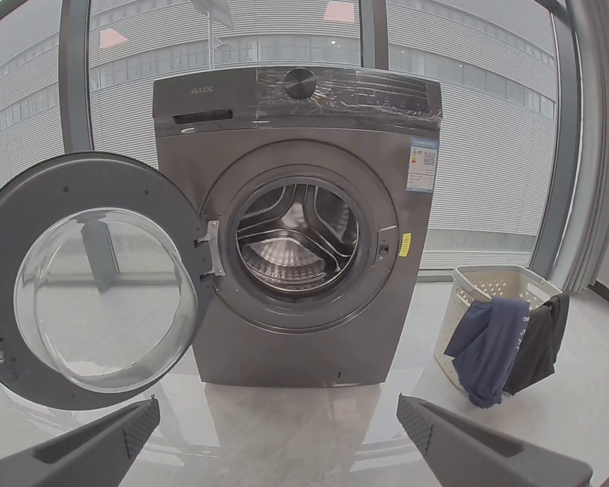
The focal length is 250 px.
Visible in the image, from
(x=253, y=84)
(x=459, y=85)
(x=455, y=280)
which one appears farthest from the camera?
(x=459, y=85)

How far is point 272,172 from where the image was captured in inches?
19.70

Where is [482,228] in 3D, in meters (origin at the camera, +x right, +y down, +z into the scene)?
(1.141, -0.119, 1.480)

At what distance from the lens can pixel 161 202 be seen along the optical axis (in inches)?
15.39

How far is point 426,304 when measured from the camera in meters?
1.230

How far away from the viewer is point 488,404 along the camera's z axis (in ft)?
1.767

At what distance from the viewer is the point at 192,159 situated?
471 millimetres

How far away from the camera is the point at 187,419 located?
56.1 cm

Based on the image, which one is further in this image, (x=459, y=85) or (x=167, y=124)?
(x=459, y=85)

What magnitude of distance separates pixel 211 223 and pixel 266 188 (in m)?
0.140

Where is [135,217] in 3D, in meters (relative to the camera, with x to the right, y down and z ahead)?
(-0.268, -0.048, 0.355)

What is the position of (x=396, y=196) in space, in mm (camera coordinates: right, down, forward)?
(193, -101, 528)

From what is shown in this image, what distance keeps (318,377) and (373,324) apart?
0.780 ft

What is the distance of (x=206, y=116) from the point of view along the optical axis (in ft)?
1.457

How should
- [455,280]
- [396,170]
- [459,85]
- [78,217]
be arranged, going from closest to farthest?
[78,217], [396,170], [455,280], [459,85]

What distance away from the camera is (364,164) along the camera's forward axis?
50.4cm

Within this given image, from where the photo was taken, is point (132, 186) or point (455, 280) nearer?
point (132, 186)

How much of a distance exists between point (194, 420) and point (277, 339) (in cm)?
34.5

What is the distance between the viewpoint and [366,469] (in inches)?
18.42

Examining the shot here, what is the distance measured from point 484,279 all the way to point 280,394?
2.675ft

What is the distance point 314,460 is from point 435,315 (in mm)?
892

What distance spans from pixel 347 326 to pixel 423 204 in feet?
1.135

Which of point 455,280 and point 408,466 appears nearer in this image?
point 408,466
